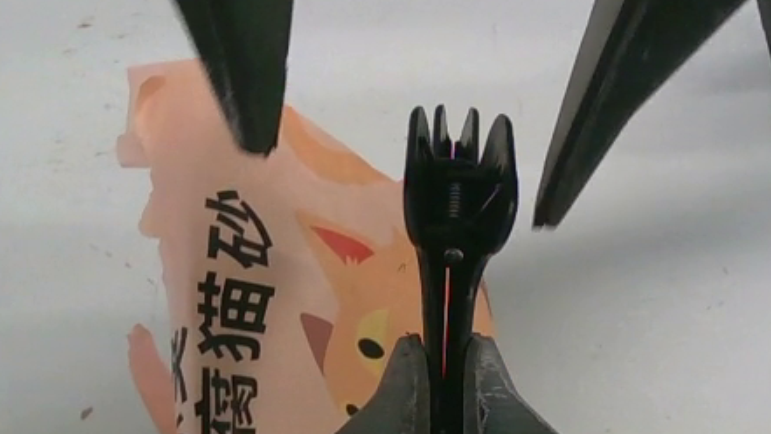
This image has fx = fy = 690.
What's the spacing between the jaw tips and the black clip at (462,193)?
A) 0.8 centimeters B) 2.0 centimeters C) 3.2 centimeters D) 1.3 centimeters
C

